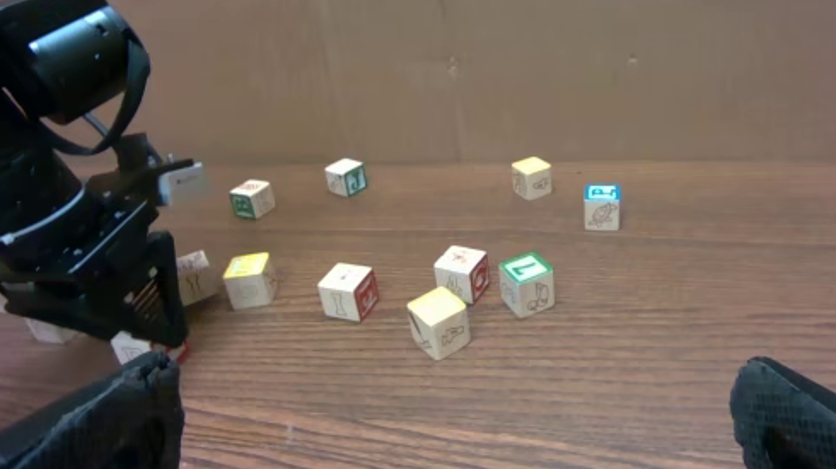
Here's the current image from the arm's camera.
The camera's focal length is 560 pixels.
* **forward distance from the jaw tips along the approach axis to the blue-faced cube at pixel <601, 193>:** 36.1 centimeters
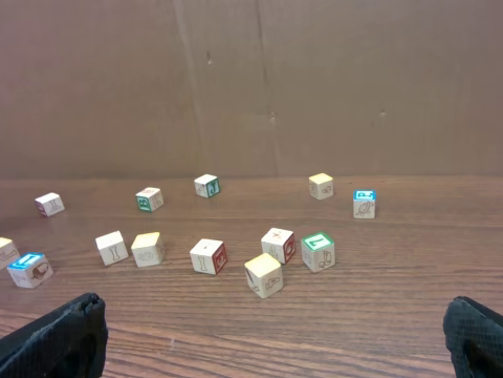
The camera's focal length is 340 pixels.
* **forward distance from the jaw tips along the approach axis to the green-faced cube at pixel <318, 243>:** 25.7 centimeters
